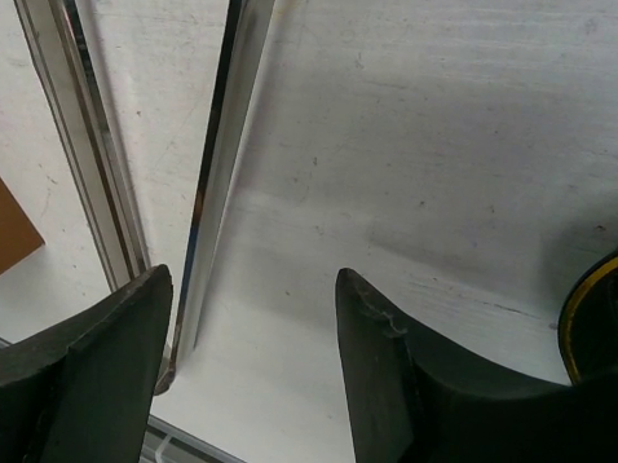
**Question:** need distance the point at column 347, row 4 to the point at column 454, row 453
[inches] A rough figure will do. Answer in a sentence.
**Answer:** The straight-line distance between the point at column 347, row 4 and the point at column 454, row 453 is 4 in.

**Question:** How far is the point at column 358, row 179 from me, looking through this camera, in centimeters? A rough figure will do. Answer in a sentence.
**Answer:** The point at column 358, row 179 sits 16 cm from the camera.

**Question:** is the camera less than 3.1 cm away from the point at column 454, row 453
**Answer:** nope

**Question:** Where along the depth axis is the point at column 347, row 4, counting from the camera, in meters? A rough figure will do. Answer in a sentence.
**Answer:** The point at column 347, row 4 is at a depth of 0.13 m.

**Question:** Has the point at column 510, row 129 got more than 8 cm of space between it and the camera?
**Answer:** yep

